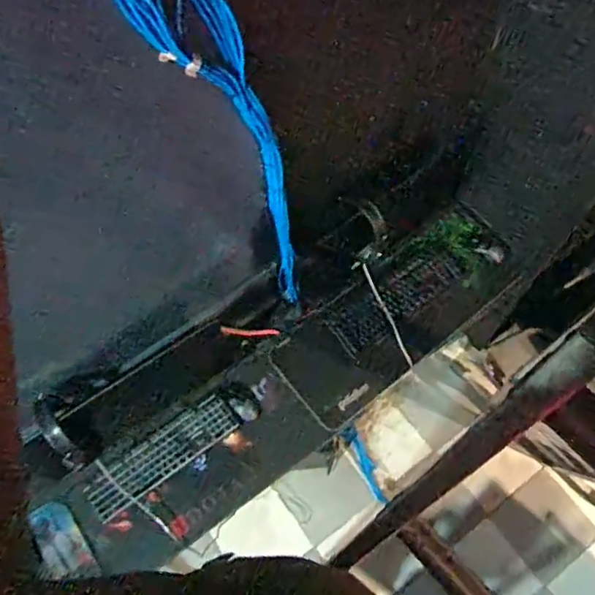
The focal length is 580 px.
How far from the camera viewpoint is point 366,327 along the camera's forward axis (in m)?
1.683

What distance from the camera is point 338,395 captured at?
169.4cm

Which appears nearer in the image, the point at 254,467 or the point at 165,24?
the point at 165,24

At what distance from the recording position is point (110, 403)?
4.473ft

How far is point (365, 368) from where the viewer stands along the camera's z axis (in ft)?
5.565

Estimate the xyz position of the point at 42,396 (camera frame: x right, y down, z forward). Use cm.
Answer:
(-52.9, 20.5, 120.4)

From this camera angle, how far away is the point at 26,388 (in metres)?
1.181

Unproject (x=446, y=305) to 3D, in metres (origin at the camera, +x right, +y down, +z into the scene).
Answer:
(0.426, 0.022, 1.663)

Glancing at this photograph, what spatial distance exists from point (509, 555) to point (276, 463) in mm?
1083

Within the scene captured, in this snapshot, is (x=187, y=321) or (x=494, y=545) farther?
(x=494, y=545)

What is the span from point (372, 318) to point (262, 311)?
0.318m

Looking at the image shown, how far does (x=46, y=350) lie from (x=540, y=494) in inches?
79.99

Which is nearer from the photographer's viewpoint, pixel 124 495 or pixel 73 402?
pixel 73 402

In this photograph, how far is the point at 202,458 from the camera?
154.4 cm

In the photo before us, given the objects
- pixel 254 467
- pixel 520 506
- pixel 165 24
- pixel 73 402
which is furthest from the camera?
pixel 520 506

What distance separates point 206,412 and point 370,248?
61.5 centimetres

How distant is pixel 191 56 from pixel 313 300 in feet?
2.955

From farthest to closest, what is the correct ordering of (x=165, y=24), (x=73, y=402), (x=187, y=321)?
1. (x=187, y=321)
2. (x=73, y=402)
3. (x=165, y=24)

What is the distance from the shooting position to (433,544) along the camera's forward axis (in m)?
0.555

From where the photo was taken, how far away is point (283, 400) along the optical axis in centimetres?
163.2

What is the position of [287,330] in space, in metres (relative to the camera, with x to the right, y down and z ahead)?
(-0.028, 0.096, 1.676)

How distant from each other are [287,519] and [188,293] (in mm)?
1188

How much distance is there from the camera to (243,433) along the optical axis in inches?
62.31
